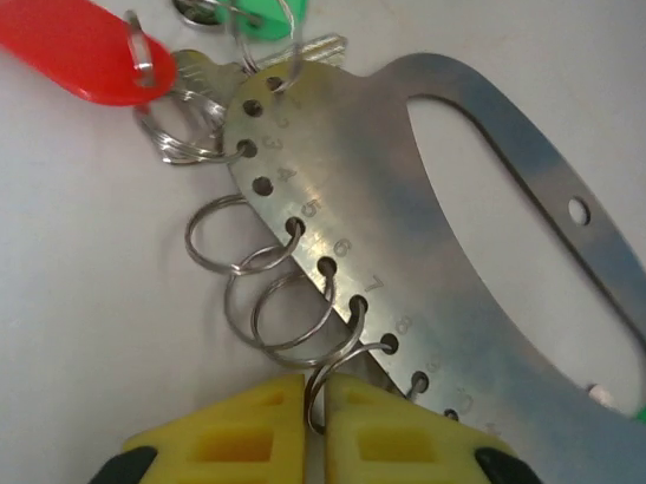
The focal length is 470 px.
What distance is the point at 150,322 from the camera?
9.1 cm

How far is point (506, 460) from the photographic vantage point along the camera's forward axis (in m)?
0.06

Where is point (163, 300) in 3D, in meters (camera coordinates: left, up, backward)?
(0.032, -0.012, -0.092)

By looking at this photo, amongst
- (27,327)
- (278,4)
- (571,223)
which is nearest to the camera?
(27,327)

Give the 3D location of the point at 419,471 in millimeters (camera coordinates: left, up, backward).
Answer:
(-12, -29, -60)

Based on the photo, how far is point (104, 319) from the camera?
0.09 meters

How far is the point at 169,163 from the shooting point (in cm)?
9.7

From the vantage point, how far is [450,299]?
0.11 m

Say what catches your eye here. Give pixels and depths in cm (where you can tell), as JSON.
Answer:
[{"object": "small silver split ring", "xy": [332, 365]}, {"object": "red plastic tag", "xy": [34, 26], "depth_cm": 8.3}]

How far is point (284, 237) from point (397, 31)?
0.213 feet

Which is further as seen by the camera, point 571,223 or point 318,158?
point 571,223

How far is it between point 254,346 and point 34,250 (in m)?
0.05

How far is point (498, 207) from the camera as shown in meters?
0.12

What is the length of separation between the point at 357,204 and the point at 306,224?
1.3 cm

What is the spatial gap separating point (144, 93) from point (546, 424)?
11.4cm

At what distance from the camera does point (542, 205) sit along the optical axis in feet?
0.41

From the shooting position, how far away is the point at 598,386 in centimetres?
12.1

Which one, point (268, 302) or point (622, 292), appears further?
point (622, 292)
